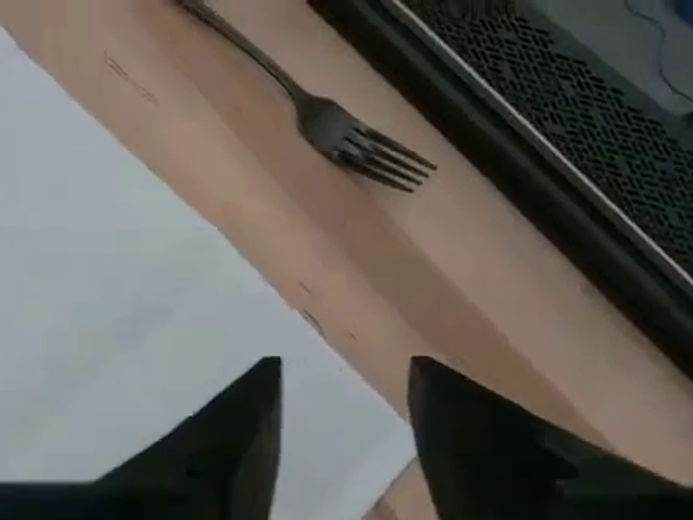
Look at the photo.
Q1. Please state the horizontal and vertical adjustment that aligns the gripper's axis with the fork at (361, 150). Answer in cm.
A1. right: 1.9 / up: 3.2

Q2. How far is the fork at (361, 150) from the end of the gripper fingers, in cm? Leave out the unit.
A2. 14.7

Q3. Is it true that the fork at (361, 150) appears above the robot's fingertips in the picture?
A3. yes

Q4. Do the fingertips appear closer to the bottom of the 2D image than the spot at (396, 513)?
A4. no

